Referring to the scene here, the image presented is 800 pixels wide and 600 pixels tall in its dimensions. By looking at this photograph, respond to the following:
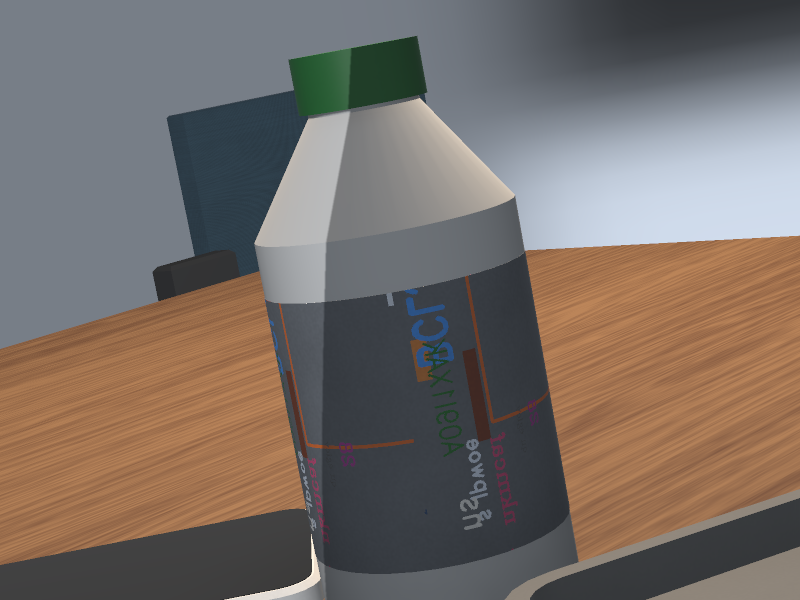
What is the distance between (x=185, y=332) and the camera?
0.893 metres

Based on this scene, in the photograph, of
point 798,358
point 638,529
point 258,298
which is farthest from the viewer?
point 258,298

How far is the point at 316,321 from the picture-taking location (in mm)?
375

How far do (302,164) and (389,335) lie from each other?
4.5 cm

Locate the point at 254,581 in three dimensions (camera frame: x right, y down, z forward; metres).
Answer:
(-0.035, 0.069, 0.416)

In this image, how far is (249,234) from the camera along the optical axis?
10.932 ft

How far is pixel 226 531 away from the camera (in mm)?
466

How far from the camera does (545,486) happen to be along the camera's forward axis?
1.274ft

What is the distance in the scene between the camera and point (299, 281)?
37.6 centimetres

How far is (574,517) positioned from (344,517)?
87 mm

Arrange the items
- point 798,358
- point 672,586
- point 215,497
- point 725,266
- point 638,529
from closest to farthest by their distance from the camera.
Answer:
1. point 672,586
2. point 638,529
3. point 215,497
4. point 798,358
5. point 725,266

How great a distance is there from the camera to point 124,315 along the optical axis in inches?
39.48

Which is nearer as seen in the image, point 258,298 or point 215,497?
point 215,497

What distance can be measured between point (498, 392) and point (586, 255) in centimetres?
53.1

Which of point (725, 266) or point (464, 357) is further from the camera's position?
point (725, 266)

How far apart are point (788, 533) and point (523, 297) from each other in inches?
3.13

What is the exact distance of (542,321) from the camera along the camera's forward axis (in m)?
0.736

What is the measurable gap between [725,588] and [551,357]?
0.293 m

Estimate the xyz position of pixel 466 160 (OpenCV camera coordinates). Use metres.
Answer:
(0.015, -0.031, 0.384)

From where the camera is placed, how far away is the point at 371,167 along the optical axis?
37.3 centimetres

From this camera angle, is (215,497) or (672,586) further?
(215,497)

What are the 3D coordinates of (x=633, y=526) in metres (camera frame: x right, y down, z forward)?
(0.059, 0.057, 0.431)

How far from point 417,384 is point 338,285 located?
0.090ft
